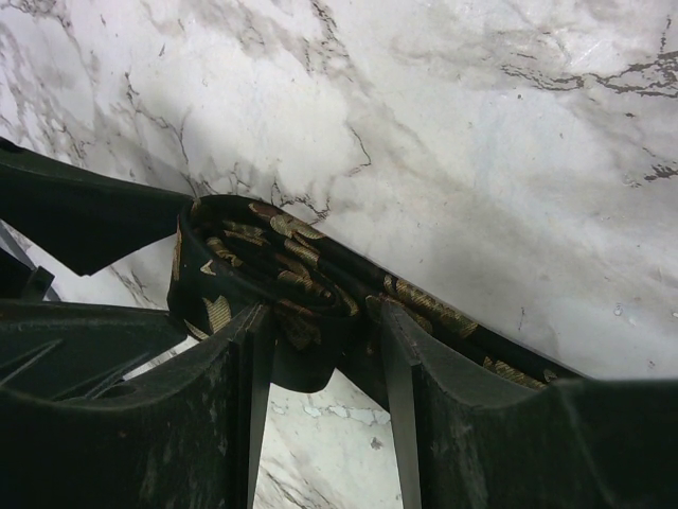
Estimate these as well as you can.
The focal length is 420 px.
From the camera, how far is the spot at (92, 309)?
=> 130 mm.
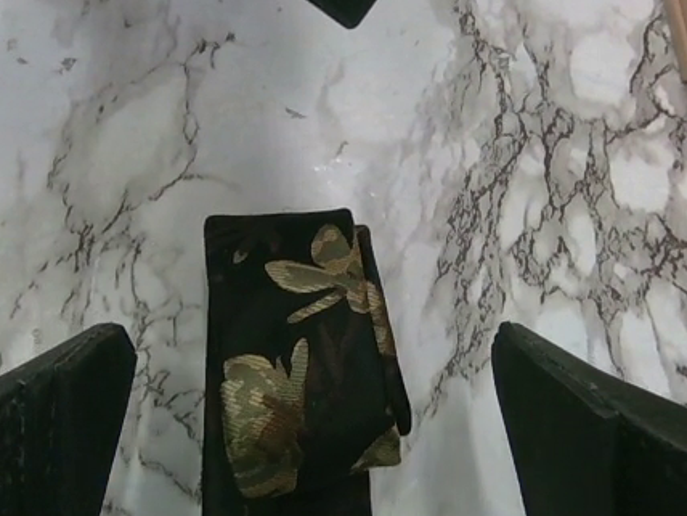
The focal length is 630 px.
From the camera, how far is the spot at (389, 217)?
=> 197 mm.
